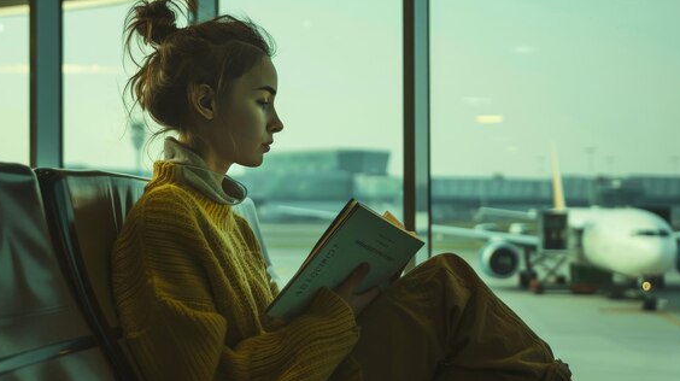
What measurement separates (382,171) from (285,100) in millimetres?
1257

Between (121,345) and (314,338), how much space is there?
310 mm

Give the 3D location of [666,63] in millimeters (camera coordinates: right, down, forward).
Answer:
(4665, -1819, 10288)

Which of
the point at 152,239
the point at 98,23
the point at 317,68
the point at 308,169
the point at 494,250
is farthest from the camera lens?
the point at 308,169

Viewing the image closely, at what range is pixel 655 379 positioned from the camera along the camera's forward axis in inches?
229

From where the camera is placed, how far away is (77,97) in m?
2.91

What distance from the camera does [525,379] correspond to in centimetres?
114

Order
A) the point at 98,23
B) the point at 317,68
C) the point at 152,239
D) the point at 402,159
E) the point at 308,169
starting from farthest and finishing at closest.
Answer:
the point at 308,169, the point at 317,68, the point at 98,23, the point at 402,159, the point at 152,239

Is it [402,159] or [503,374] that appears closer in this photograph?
[503,374]

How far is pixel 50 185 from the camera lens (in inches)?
43.7

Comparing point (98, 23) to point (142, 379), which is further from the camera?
point (98, 23)

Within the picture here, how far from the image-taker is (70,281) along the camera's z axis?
3.61ft

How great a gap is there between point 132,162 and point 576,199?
11.2 meters

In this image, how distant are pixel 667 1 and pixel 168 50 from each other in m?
13.6

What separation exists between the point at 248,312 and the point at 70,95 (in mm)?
1989

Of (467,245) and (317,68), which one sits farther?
(467,245)

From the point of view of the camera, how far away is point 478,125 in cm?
911

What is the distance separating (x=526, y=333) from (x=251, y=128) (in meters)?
0.61

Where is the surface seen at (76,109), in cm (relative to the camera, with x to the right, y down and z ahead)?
(-107, -33, 291)

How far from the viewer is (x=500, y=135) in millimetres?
10593

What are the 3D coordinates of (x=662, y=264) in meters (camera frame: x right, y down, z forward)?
(4.03, 0.93, 8.99)

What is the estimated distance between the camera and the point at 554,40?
1427cm

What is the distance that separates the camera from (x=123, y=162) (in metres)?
2.94
